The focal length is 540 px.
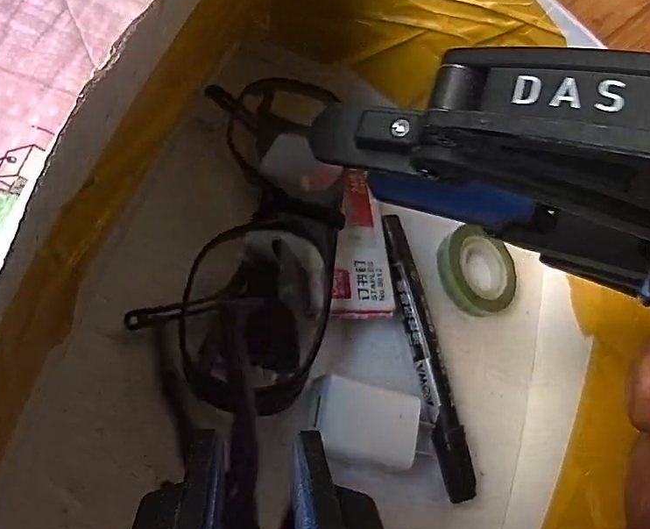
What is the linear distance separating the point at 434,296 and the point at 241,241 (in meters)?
0.100

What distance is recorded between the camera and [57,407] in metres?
0.161

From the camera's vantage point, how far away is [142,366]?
181 mm

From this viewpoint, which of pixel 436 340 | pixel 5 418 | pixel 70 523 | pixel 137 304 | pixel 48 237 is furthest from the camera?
pixel 436 340

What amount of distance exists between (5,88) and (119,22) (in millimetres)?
69

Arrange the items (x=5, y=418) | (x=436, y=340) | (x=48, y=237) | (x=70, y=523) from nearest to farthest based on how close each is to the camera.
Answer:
(x=48, y=237) < (x=5, y=418) < (x=70, y=523) < (x=436, y=340)

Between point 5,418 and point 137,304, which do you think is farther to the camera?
point 137,304

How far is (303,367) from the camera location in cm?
20.4

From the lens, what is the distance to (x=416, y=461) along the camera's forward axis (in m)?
0.221

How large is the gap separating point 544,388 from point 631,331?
0.061m

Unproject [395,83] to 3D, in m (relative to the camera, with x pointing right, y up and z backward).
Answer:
(0.036, 0.089, -0.255)

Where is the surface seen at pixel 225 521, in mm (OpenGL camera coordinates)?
(-33, -90, -172)

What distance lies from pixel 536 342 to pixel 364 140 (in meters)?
0.196

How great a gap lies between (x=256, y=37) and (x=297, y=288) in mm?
131

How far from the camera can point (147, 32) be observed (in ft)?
0.325

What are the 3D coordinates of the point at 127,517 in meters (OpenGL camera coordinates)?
(-0.065, -0.085, -0.158)

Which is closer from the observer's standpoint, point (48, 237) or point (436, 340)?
point (48, 237)

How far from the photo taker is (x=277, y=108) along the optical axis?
24.7 centimetres

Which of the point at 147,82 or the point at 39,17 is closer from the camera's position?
the point at 147,82

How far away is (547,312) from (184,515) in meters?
0.258

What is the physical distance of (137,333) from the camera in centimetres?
18.4

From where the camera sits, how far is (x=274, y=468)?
0.191 m

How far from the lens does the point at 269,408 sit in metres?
0.194
